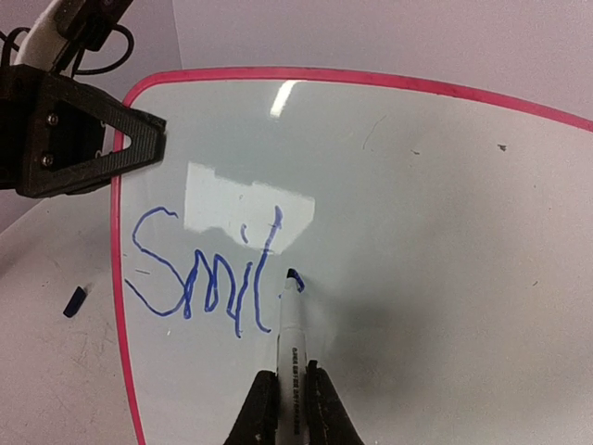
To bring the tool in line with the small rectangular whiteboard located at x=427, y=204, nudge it right.
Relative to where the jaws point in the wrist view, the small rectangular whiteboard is 3.8 cm up.
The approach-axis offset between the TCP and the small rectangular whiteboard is 5.7 cm.
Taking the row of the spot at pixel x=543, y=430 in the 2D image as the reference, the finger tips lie above it.
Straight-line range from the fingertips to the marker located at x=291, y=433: 2.4 cm.
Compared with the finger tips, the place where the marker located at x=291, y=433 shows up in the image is lower.
